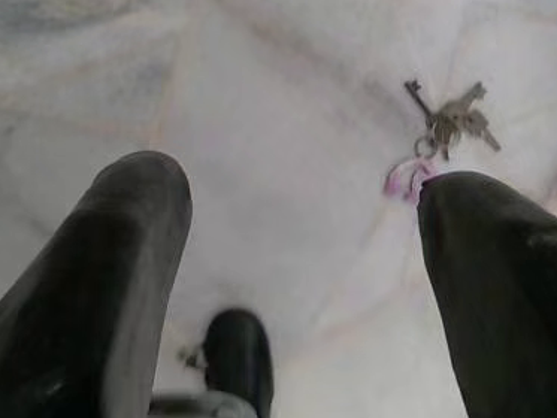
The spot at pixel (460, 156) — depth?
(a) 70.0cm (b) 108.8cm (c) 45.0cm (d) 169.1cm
(a)
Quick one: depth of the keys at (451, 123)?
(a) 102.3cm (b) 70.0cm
(b)
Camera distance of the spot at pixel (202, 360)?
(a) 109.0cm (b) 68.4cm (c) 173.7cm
(b)
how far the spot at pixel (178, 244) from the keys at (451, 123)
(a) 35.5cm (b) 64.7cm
(b)
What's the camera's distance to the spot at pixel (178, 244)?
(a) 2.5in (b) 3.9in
(b)
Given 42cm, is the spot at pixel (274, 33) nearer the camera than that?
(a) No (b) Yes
(a)
